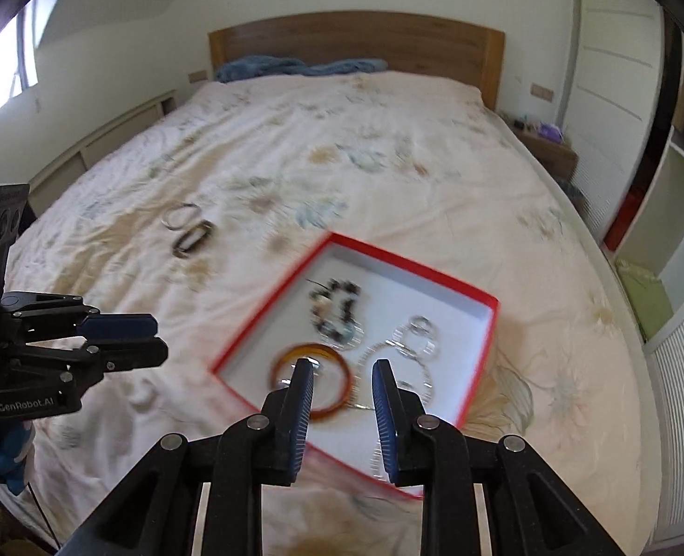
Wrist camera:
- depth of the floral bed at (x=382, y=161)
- 21.4 in
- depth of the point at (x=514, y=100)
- 52.7 in
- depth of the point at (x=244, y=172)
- 21.0 in
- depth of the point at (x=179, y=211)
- 18.1 in
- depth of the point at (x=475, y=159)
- 23.1 in
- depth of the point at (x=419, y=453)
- 2.7 in
